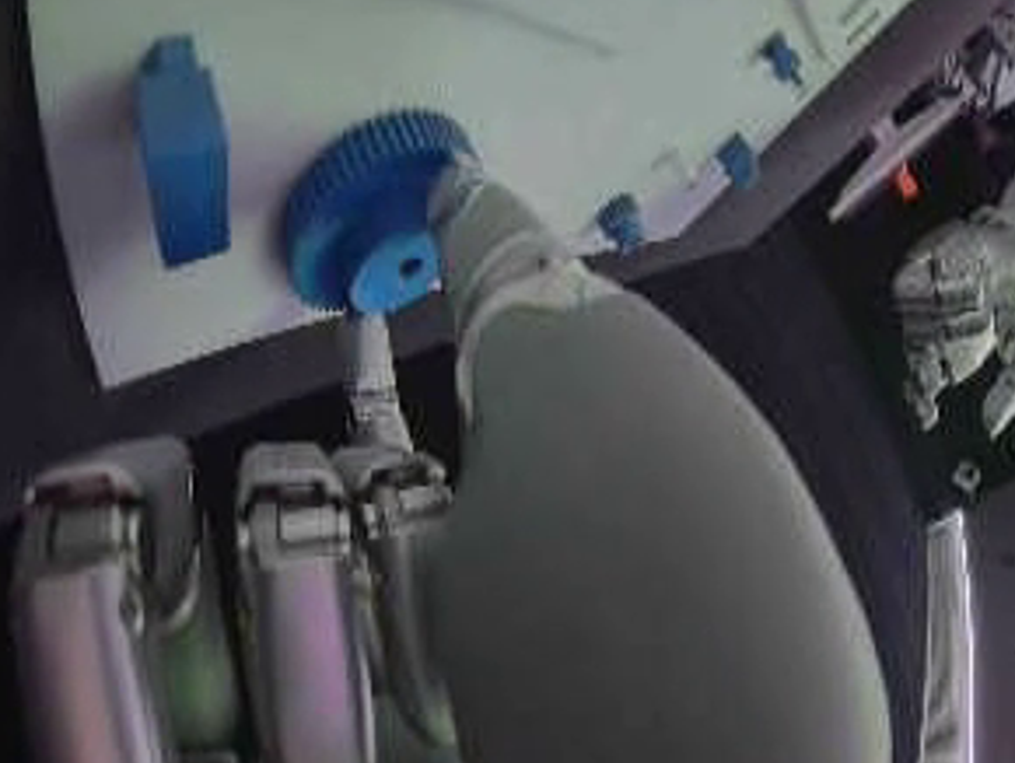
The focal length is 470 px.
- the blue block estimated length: 3 cm
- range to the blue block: 5 cm
